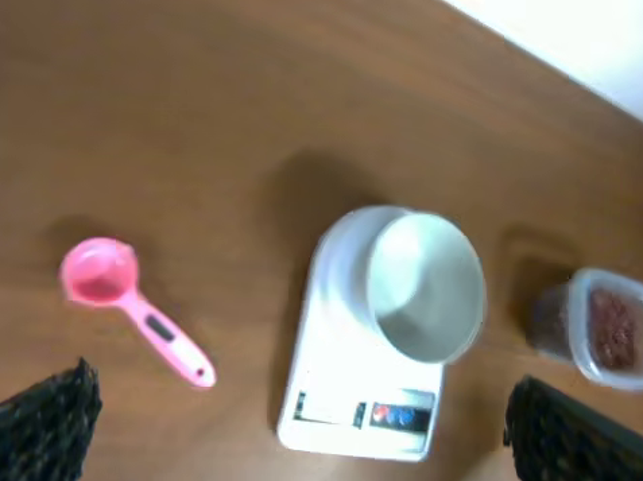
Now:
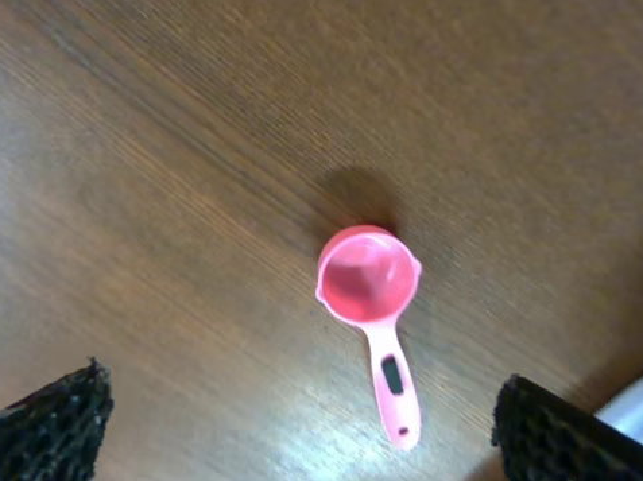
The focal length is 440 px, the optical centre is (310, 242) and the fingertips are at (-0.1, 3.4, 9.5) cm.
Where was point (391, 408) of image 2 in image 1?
[173, 354]
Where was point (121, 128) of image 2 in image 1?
out of view
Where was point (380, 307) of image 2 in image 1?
[121, 285]
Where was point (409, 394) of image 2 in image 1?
[181, 338]
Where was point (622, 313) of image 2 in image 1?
[278, 228]
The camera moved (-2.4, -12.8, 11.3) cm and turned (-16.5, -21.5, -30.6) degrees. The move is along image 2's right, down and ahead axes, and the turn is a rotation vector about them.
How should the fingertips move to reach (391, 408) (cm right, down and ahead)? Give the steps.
Same point in image 1: (173, 354)
Lens distortion: small
Corrected for the turn = (173, 354) rotated by (16.5, 21.5, 30.6) degrees = (334, 190)
Shift in y = 190 - 408 = -218 px
Pixels from centre = 190 - 242 = -52 px
Depth = (focal length × move down - pixels from centre × move ahead) / shift = (440 × (-12.8) - (-52) × 11.3) / (-218) = (-5632 - (-587.6)) / (-218) = -5044.4 / (-218) = 23.1 cm
Right of the camera = (x - centre x) × depth / focal length = (391 - 310) × 23.1 / 440 = 4.3 cm
Down from the camera = (y - centre y) × depth / focal length = (408 - 242) × 23.1 / 440 = 8.7 cm
Offset = (right, down, depth) - fingertips = (4.3, 8.7, 23.1) - (-0.1, 3.4, 9.5) = (4.4, 5.3, 13.6) cm
Would closing now pinch that exact spot? no
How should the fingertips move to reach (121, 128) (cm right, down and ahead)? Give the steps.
Same point in image 1: out of view, so can't triangulate
Estimated depth ≈ 19.7 cm
Right of the camera = (x - centre x) × depth / focal length = (121 - 310) × 19.7 / 440 = -8.5 cm
Down from the camera = (y - centre y) × depth / focal length = (128 - 242) × 19.7 / 440 = -5.1 cm
Offset = (right, down, depth) - fingertips = (-8.5, -5.1, 19.7) - (-0.1, 3.4, 9.5) = (-8.4, -8.5, 10.2) cm
Would closing now pinch that exact spot? no
